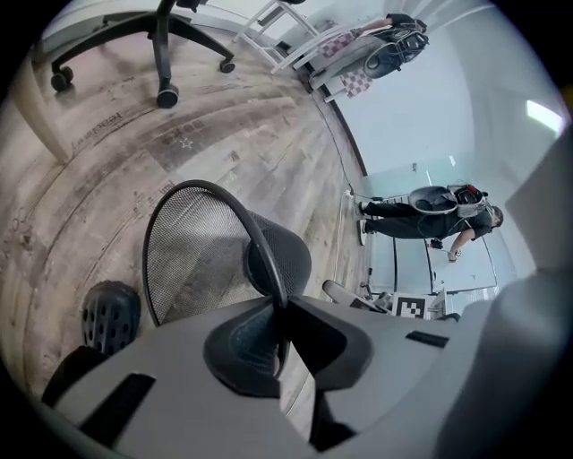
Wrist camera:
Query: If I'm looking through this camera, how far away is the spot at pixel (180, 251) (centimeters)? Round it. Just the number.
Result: 26
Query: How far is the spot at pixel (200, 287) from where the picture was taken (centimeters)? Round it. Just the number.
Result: 29
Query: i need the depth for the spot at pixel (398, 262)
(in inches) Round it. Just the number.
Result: 56
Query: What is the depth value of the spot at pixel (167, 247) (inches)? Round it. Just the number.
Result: 10
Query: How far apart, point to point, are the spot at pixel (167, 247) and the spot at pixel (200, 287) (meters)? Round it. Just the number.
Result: 0.12
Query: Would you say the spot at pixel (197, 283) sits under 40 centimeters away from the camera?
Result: yes
